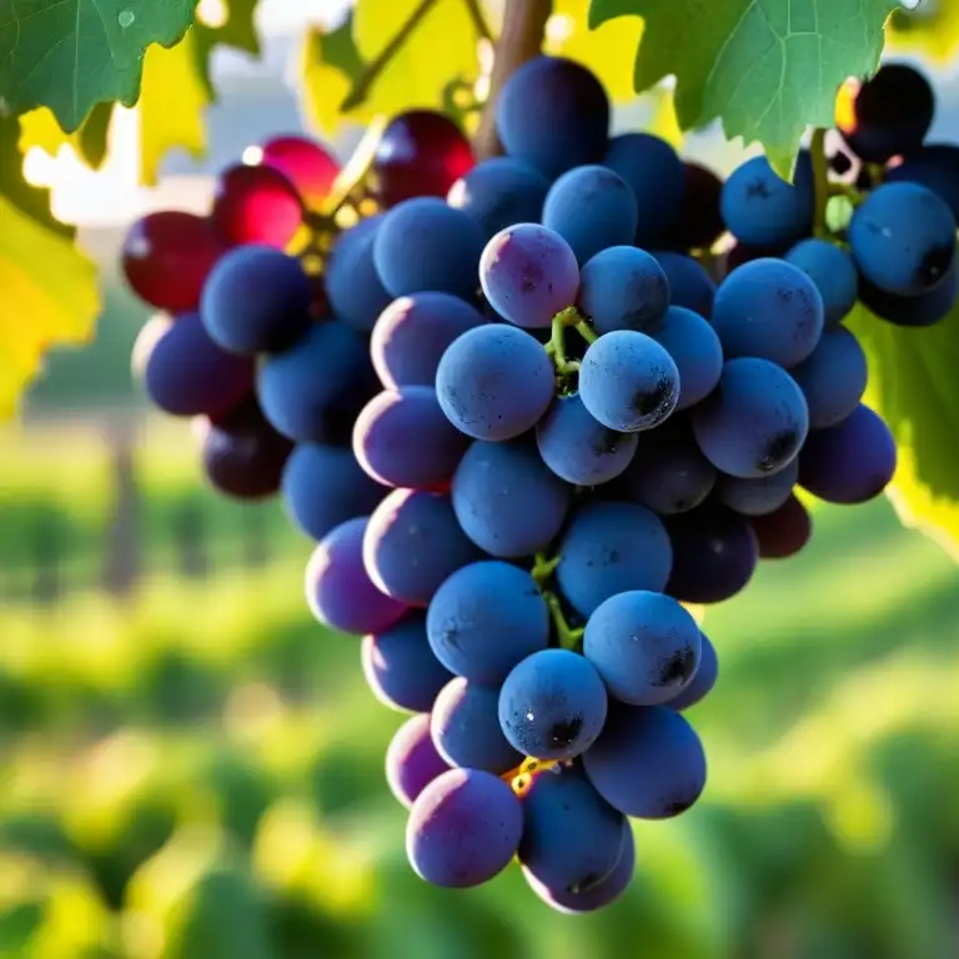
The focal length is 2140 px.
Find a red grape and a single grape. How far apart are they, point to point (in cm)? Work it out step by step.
Red grape: at (170, 259), depth ≈ 35.6 cm
Single grape: at (487, 621), depth ≈ 29.0 cm
Difference across the image ≈ 8.0 cm
Depth difference = 35.6 - 29.0 = 6.6 cm
Straight-line distance = sqrt(difference across the image^2 + depth difference^2) = sqrt(8.0^2 + 6.6^2) = 10.4 cm
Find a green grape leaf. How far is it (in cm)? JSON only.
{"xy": [954, 406], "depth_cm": 38.3}
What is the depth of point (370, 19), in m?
0.415
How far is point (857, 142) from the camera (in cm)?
32.9
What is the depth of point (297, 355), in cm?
33.2
